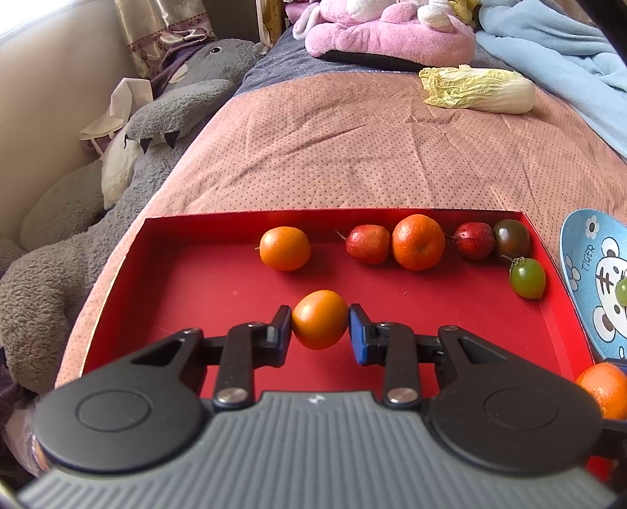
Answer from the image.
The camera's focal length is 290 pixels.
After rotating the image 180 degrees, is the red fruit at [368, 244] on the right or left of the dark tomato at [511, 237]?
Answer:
right
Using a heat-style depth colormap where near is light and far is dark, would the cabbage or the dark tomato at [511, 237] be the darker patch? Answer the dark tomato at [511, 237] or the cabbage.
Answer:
the cabbage
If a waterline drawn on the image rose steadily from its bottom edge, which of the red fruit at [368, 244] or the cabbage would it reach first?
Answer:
the red fruit
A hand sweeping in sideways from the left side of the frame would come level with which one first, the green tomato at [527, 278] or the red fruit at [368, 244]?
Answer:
the red fruit
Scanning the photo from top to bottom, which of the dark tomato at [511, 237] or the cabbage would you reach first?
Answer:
the cabbage
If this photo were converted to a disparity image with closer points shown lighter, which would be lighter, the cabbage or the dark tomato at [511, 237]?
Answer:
the dark tomato
